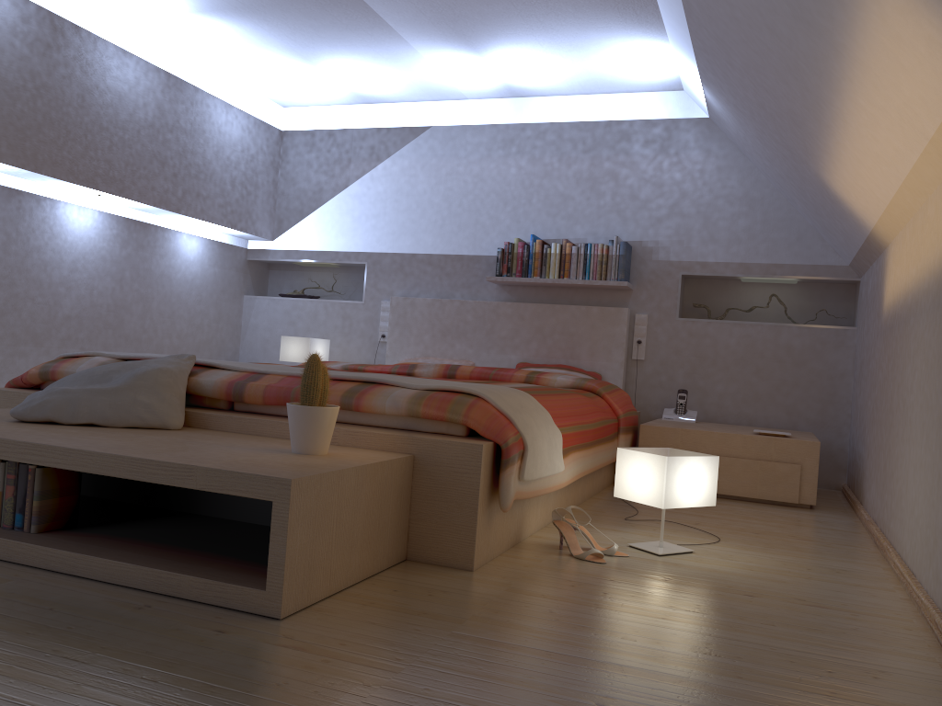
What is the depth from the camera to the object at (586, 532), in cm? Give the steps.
Opposite edges: (568, 505), (623, 557)
True span across the view: about 24.6 cm
Span in pixels = sqrt((623 - 568)^2 + (557 - 505)^2) = 76 px
Focal length: about 820 px
Depth = focal length * true span / span in pixels = 820 * 24.6 / 76 = 265.4 cm
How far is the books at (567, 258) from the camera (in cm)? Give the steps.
Opposite edges: (568, 239), (565, 278)
True span across the view: about 25.0 cm
Span in pixels = sqrt((568 - 565)^2 + (278 - 239)^2) = 39 px
Depth = focal length * true span / span in pixels = 820 * 25.0 / 39 = 525.6 cm
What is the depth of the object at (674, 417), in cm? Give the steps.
Opposite edges: (662, 413), (696, 416)
True span across the view: about 20.0 cm
Span in pixels = sqrt((696 - 662)^2 + (416 - 413)^2) = 34 px
Depth = focal length * true span / span in pixels = 820 * 20.0 / 34 = 482.4 cm
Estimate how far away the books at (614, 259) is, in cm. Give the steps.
Opposite edges: (616, 236), (616, 281)
True span across the view: about 28.1 cm
Span in pixels = 281 - 236 = 45 px
Depth = focal length * true span / span in pixels = 820 * 28.1 / 45 = 512.0 cm
